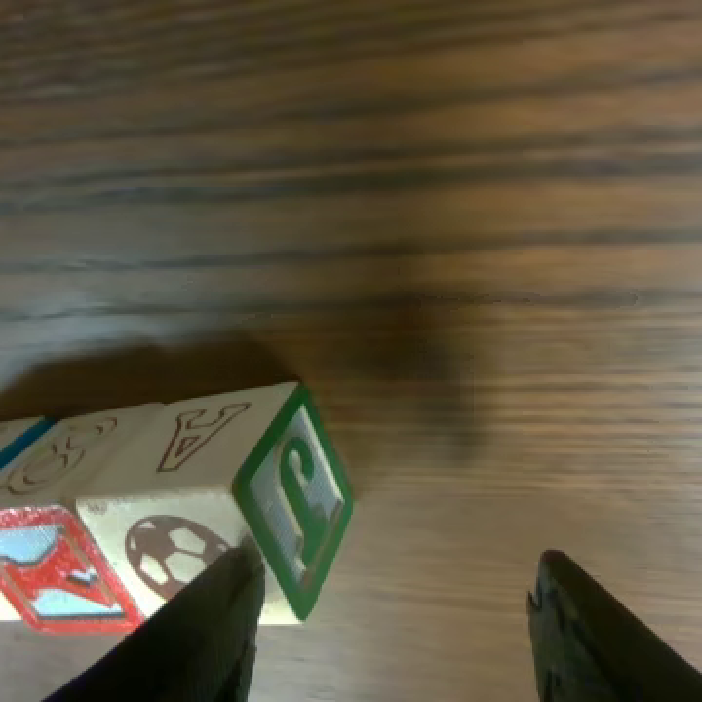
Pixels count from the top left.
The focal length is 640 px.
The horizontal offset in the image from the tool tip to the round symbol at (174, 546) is 3.4 centimetres to the left.
